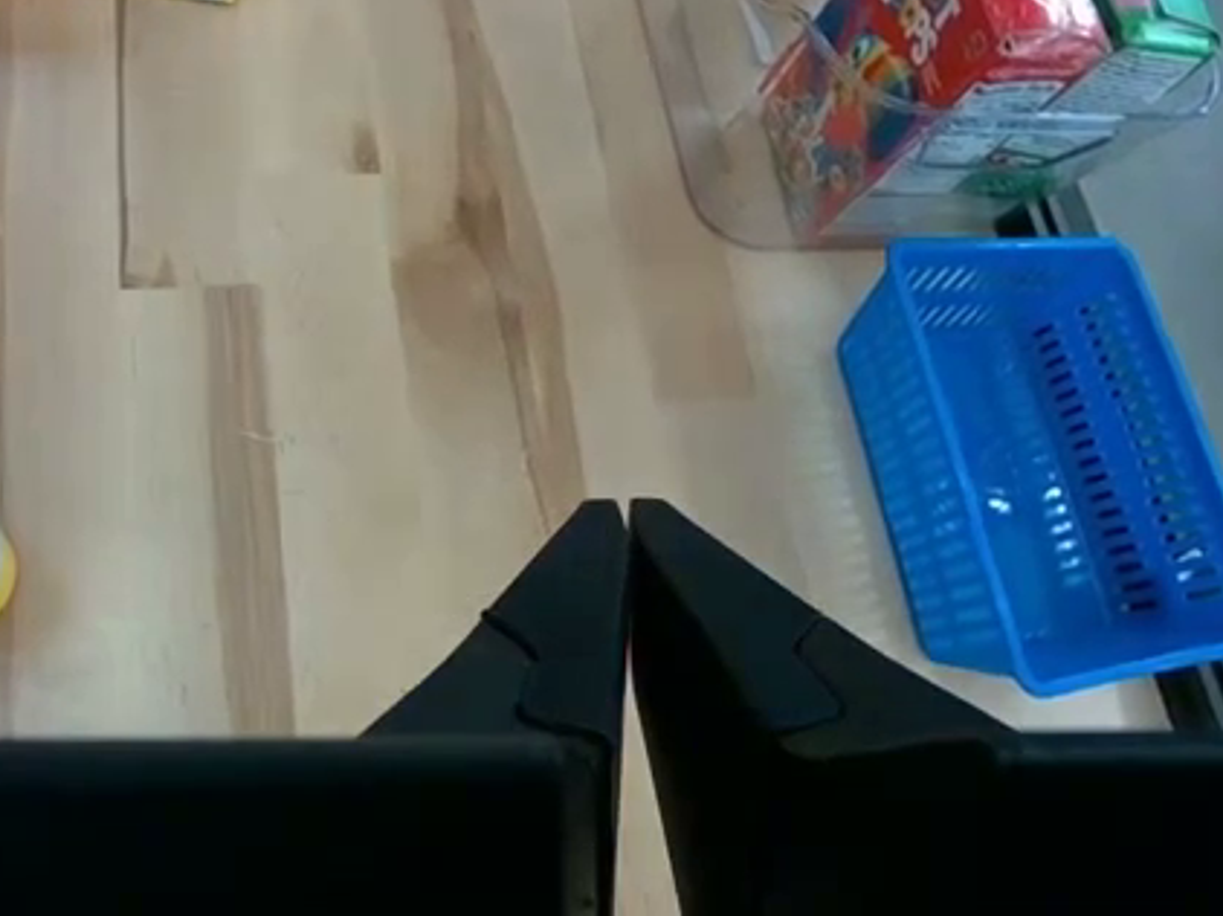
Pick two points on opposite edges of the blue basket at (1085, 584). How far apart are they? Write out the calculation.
Real size: about 11.6 cm
Edges: (883, 502), (1198, 413)
Size in the image = sqrt((1198 - 883)^2 + (502 - 413)^2) = 327 px
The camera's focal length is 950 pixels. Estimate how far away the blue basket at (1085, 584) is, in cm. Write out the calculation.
Distance = focal length * real size / size in the image = 950 * 11.6 / 327 = 33.7 cm
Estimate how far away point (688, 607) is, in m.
0.078
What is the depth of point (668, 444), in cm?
33.7
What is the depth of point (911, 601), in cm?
33.9
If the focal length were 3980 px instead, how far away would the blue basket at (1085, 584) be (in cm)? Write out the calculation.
Distance = focal length * real size / size in the image = 3980 * 11.6 / 327 = 141.2 cm
